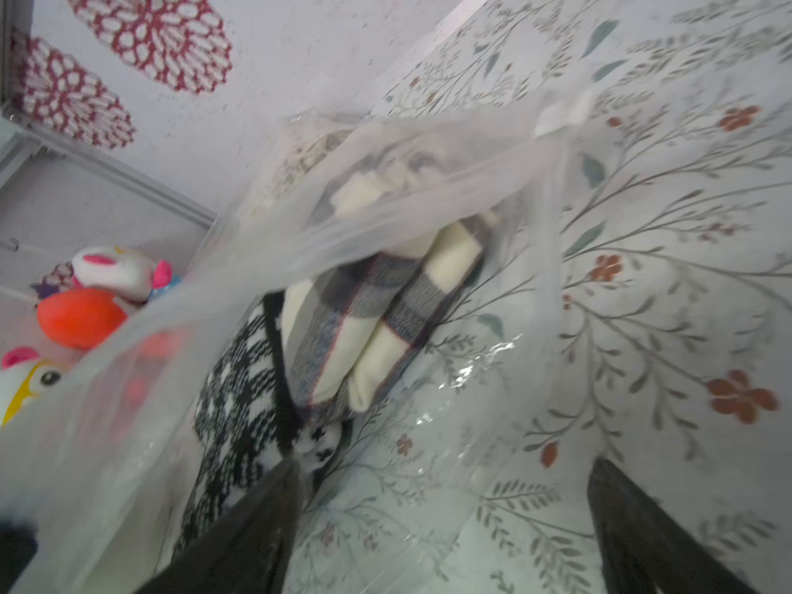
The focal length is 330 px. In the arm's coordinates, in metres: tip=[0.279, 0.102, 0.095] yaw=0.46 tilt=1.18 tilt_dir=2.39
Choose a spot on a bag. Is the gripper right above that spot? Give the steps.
Bag: pixel (481, 343)
Spot straight below the gripper: (571, 498)
Gap right in the picture: about -0.042 m
Gap up in the picture: about 0.082 m
Picture right, in the arm's axes = (cos(yaw), sin(yaw)) = (cos(0.46), sin(0.46)) = (0.896, 0.444)
Picture up, in the arm's axes = (-sin(yaw), cos(yaw)) = (-0.444, 0.896)
Move = gap right * picture right + gap up * picture up = -0.042 * (0.896, 0.444) + 0.082 * (-0.444, 0.896) = (-0.074, 0.055) m
New position = tip + move = (0.279, 0.102) + (-0.074, 0.055) = (0.205, 0.157) m
Length of the move = sqrt((-0.074)^2 + 0.055^2) = 0.092 m
Lined up (within 0.02 m)? 0.092 >= 0.02, so no
